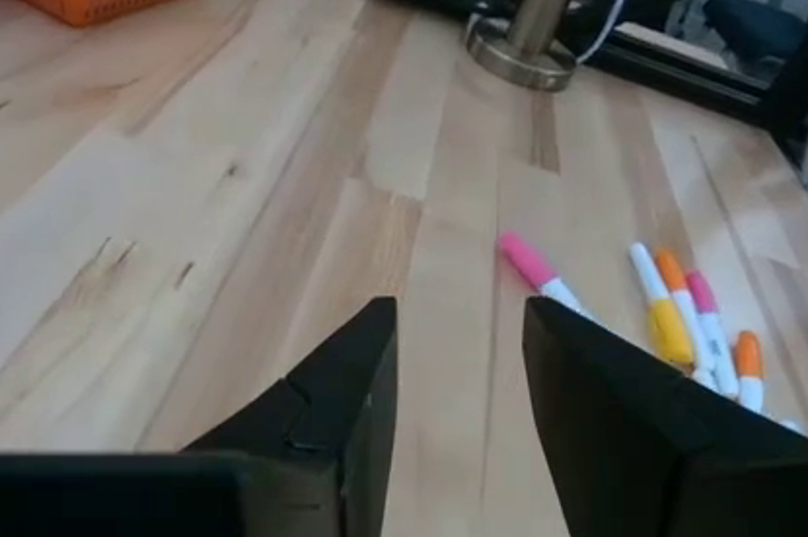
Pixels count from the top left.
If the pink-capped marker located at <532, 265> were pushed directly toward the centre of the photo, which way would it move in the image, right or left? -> left
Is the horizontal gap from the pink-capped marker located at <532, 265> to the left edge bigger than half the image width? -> yes
